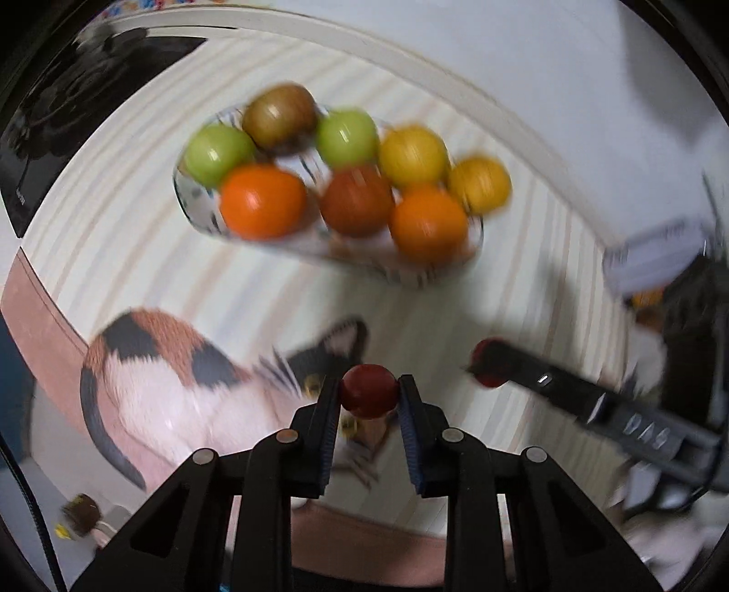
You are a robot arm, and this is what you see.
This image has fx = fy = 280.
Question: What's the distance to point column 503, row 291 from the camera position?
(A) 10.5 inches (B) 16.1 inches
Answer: A

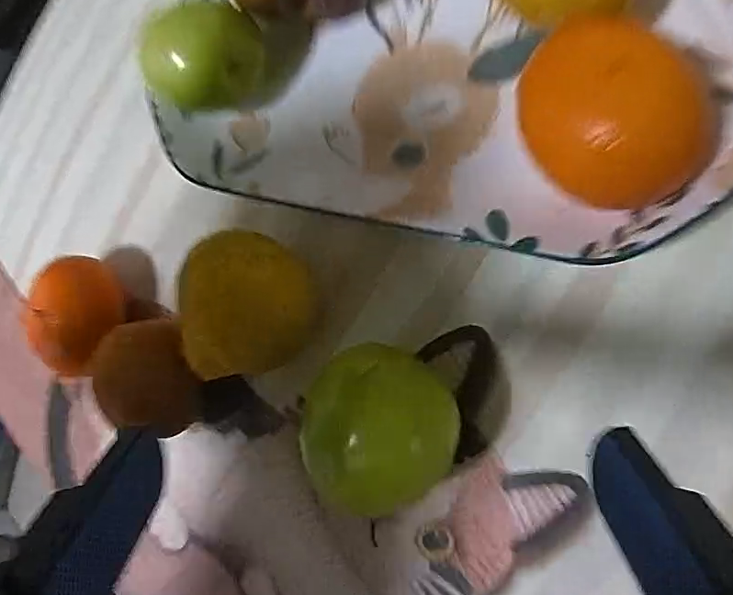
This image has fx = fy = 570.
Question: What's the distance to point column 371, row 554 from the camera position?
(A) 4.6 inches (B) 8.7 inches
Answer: B

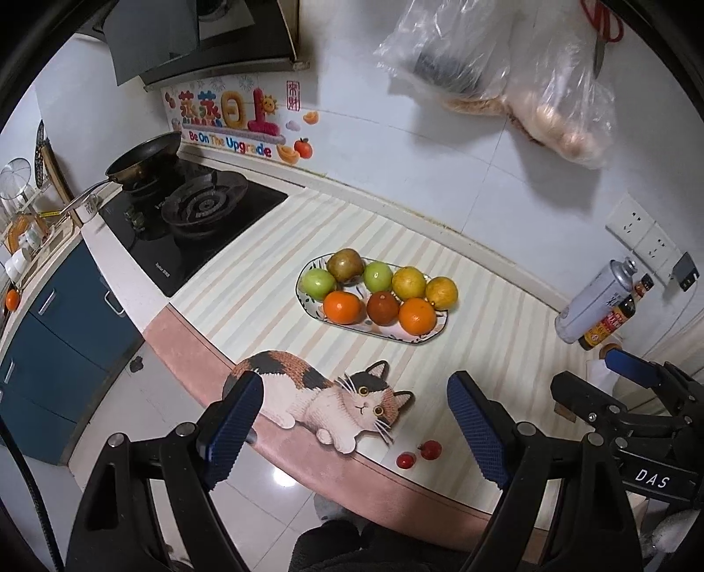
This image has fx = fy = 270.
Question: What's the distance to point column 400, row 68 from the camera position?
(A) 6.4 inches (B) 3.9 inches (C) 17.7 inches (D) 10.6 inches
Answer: D

